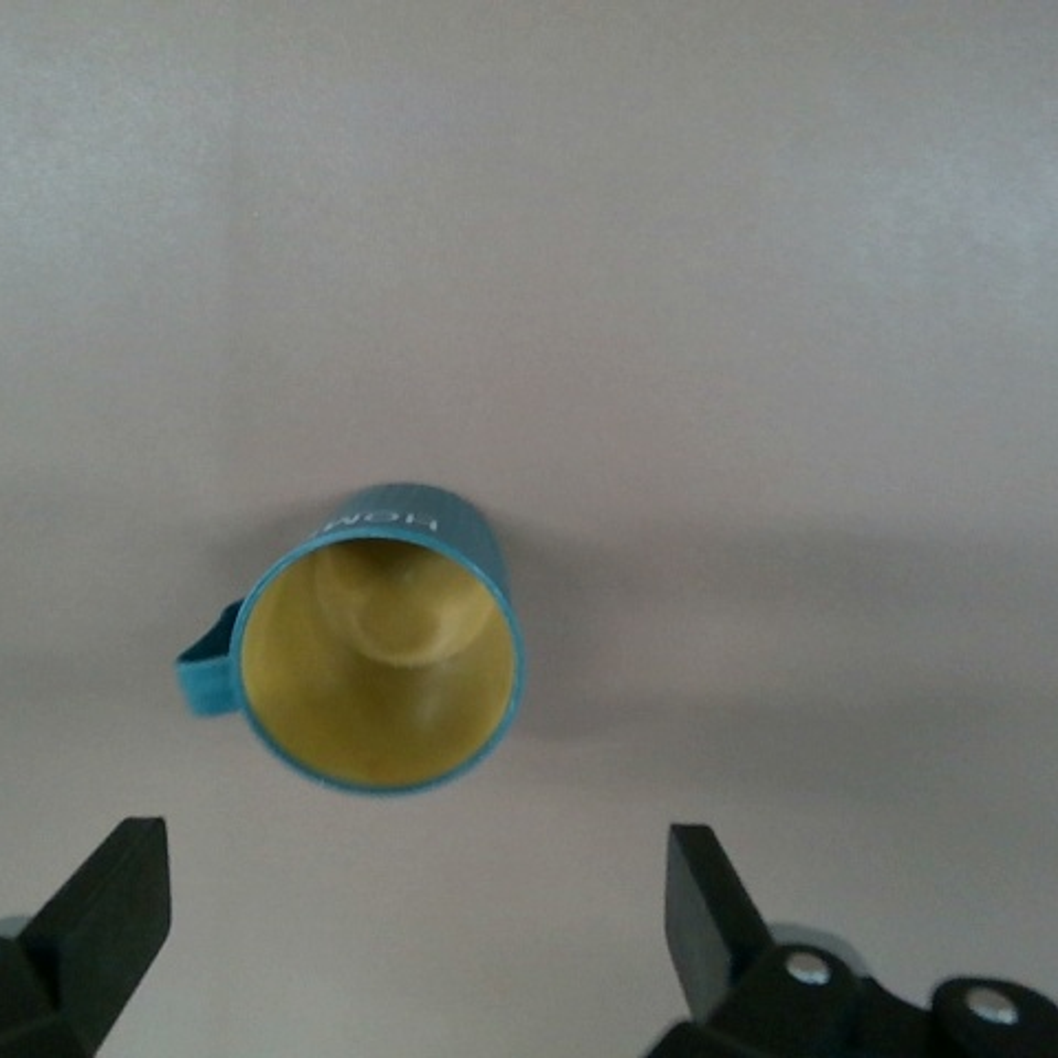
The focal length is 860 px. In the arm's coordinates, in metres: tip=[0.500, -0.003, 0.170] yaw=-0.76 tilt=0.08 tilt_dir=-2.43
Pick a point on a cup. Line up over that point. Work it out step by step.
Cup: pixel (371, 660)
Spot straight below the gripper: (452, 599)
Error right in the image: about -0.032 m
Error up in the image: about -0.024 m
Image right, in the arm's axes = (cos(yaw), sin(yaw)) = (cos(-0.76), sin(-0.76)) = (0.725, -0.689)
Image up, in the arm's axes = (-sin(yaw), cos(yaw)) = (0.689, 0.725)
Move = error right * image right + error up * image up = -0.032 * (0.725, -0.689) + (-0.024) * (0.689, 0.725) = (-0.040, 0.005) m
Goal = tip + move = (0.500, -0.003) + (-0.040, 0.005) = (0.460, 0.002) m
Distance to move = sqrt((-0.040)^2 + 0.005^2) = 0.040 m
Lined up before moving (within 0.02 m)? 0.040 >= 0.02, so no
